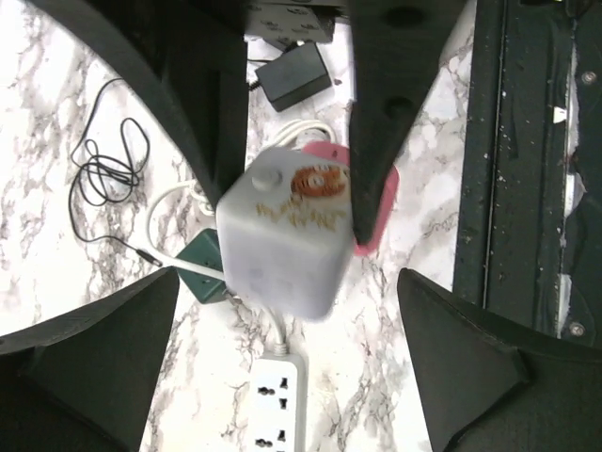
### Switching sharp focus from the white power strip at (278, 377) to the pink adapter, should the focus distance move farther or nearer?
nearer

### Would it be incorrect to say the white power strip sits farther from the lens than the pink adapter?
no

